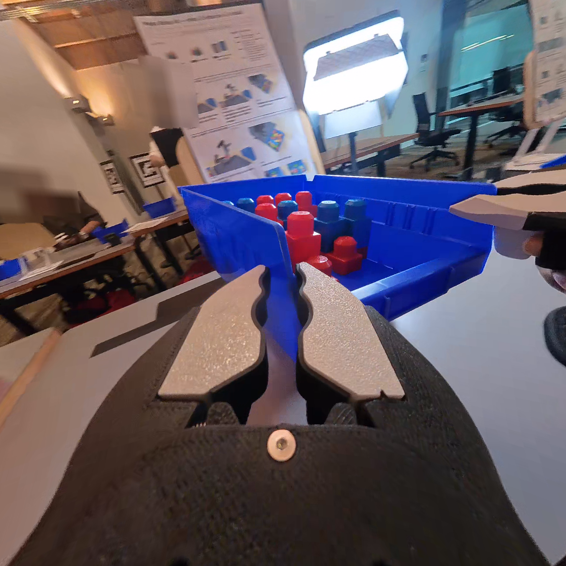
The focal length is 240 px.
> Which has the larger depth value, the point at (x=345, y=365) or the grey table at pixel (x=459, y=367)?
grey table at pixel (x=459, y=367)
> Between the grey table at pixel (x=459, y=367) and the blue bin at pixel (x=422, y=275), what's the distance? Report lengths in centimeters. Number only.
23.9
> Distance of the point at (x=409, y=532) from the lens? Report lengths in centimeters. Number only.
3.9
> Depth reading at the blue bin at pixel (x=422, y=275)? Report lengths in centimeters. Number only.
17.1
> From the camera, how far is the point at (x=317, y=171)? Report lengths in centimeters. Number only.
63.7
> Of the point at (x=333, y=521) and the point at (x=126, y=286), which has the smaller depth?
point at (x=333, y=521)
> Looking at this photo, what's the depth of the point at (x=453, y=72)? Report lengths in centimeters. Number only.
460.0
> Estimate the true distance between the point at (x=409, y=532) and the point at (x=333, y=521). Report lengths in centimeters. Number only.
1.2
